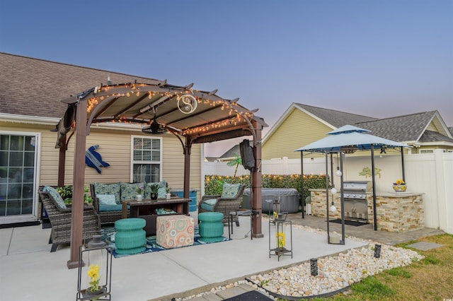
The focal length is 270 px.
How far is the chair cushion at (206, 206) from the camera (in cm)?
648.4
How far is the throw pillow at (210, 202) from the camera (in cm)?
657.0
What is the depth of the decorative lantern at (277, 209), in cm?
460.2
